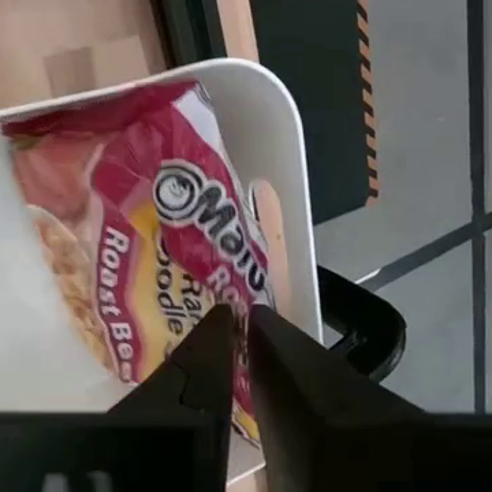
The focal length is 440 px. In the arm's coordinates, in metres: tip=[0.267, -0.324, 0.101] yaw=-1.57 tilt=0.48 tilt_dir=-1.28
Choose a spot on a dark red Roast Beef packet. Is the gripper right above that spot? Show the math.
Dark red Roast Beef packet: at (153, 260)
Where the gripper would land: (124, 243)
Error right in the picture ≈ -0.013 m (as if seen from straight overhead; perspective puts the point's pixel right of the landing spot)
Error up in the picture ≈ 0.012 m (as if seen from straight overhead; perspective puts the point's pixel below the landing spot)
Picture right, in the arm's axes = (cos(yaw), sin(yaw)) = (cos(-1.57), sin(-1.57)) = (0.001, -1.000)
Picture up, in the arm's axes = (-sin(yaw), cos(yaw)) = (1.000, 0.001)
Move = error right × picture right + error up × picture up = -0.013 × (0.001, -1.000) + 0.012 × (1.000, 0.001) = (0.012, 0.013) m
Target = tip + move = (0.267, -0.324) + (0.012, 0.013) = (0.279, -0.311) m
Distance to move = √(0.012² + 0.013²) = 0.018 m
Lined up (within 0.02 m)? 0.018 < 0.02, so yes
